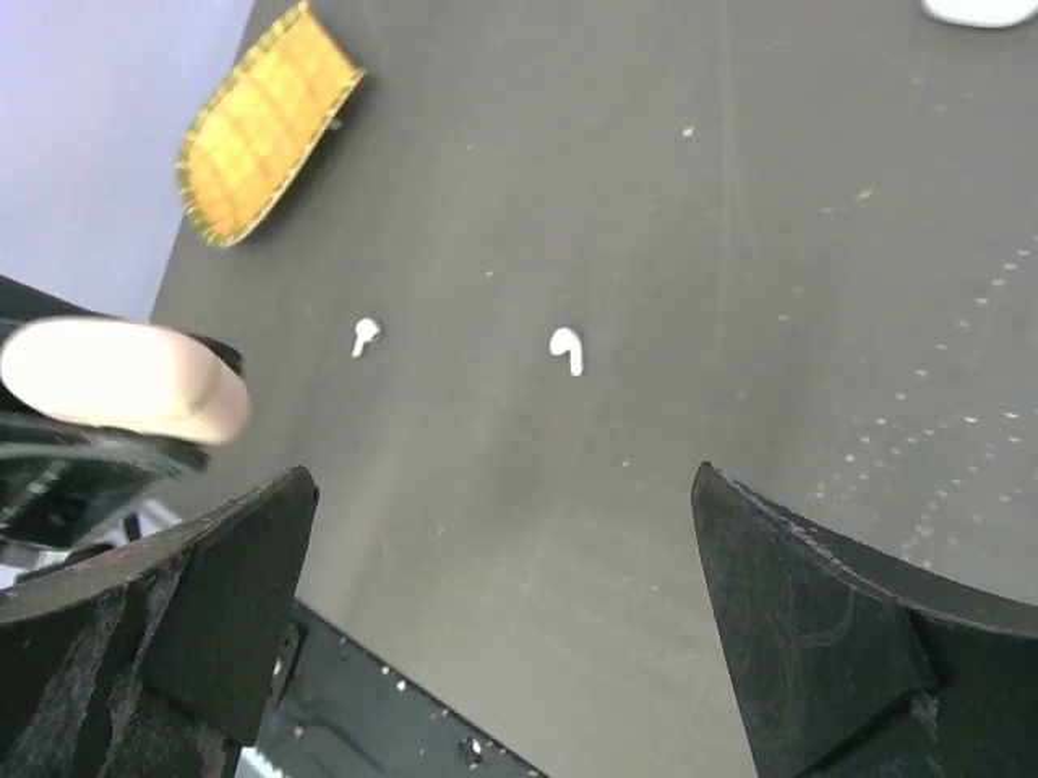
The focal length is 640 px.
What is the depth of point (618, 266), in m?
0.405
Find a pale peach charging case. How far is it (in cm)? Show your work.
Location: (88, 371)
Opposite edges: (118, 427), (134, 324)
Apparent span = sqrt((134 - 118)^2 + (427 - 324)^2) = 104 px
True span ≈ 2.5 cm
Distance from the camera = focal length * true span / apparent span = 640 * 2.5 / 104 = 15.4 cm
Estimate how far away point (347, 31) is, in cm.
57.7
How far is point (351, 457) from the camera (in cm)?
49.3
